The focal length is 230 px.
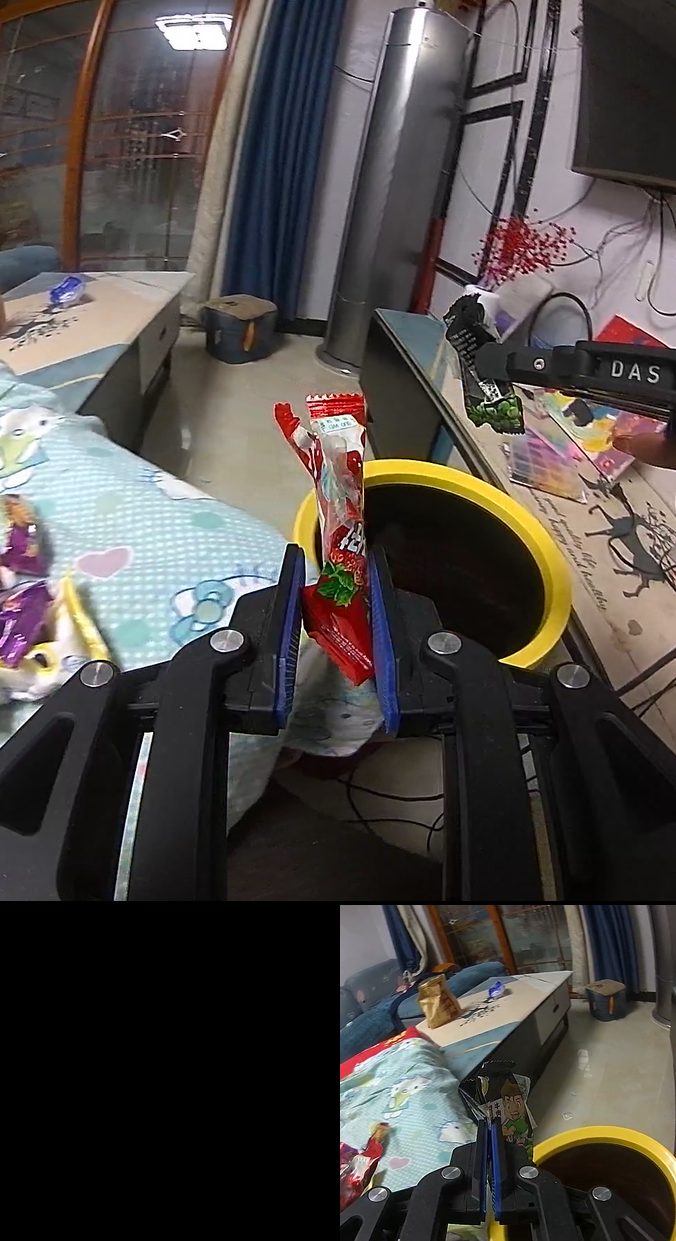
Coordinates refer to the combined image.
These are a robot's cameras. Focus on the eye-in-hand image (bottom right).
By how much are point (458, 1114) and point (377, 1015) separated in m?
2.206

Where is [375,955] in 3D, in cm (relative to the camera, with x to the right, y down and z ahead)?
(-193.2, -178.3, 273.9)

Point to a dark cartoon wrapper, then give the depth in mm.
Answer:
(508,1108), 127 mm

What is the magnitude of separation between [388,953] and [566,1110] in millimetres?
3427

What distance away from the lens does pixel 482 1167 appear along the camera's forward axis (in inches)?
3.37

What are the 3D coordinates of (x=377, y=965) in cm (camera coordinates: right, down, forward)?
(-178.3, -151.1, 261.4)

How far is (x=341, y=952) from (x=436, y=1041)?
2798 millimetres

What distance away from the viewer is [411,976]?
2419mm

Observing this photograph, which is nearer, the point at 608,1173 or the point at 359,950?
the point at 608,1173

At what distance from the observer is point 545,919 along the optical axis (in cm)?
192.7

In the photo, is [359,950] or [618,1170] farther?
[359,950]

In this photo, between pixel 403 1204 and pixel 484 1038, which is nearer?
pixel 403 1204

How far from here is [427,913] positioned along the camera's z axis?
222.3cm

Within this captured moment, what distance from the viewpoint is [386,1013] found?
83.27 inches

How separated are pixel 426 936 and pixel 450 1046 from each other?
2.288m

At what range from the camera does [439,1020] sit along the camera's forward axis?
3.732 feet

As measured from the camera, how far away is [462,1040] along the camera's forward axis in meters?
0.937

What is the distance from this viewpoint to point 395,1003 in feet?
6.878
